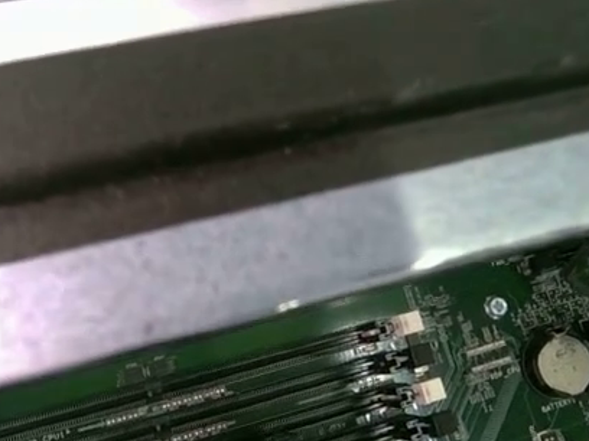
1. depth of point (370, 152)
1.5 in
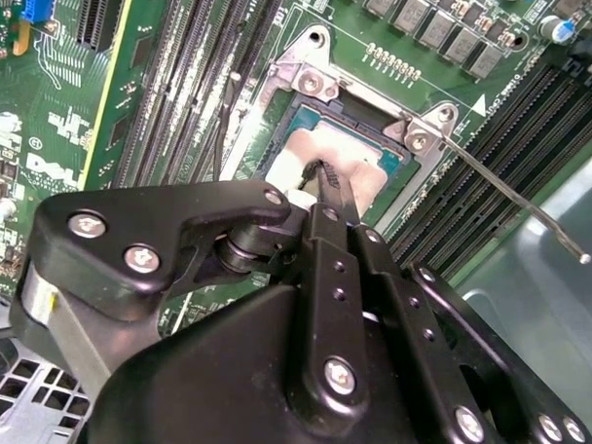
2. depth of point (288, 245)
4.6 in
